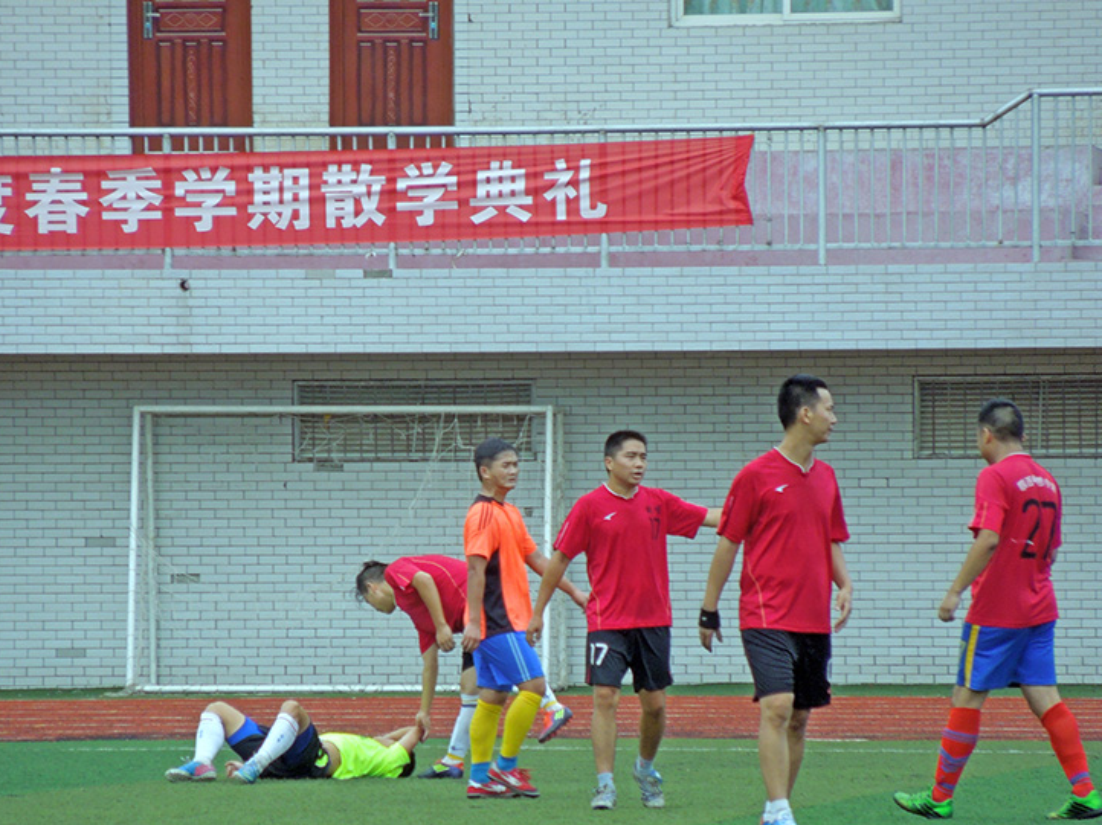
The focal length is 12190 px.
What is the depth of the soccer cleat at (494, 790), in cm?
5660.0
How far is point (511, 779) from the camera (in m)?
56.250
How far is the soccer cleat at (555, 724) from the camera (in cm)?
6120.0
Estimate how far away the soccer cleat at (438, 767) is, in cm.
6100.0
